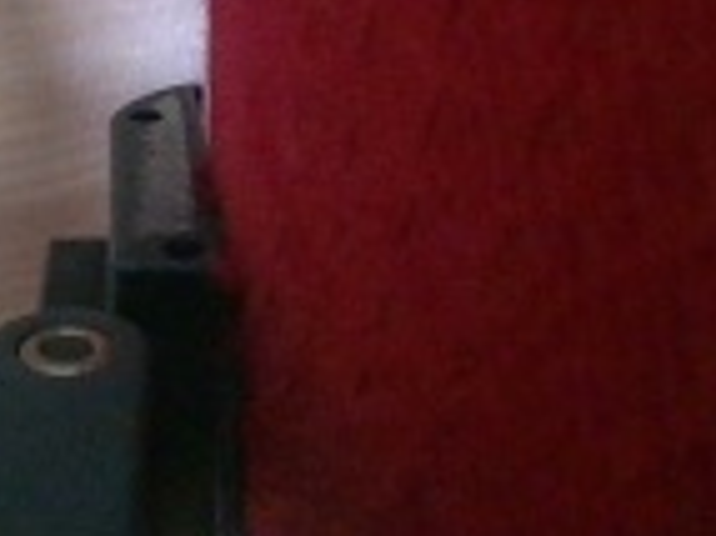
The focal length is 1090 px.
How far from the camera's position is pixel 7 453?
0.212 feet

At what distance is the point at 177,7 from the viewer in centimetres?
18.2

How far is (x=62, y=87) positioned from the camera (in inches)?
6.43

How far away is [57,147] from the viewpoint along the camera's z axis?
0.16 m

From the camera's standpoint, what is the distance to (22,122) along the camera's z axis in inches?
6.19

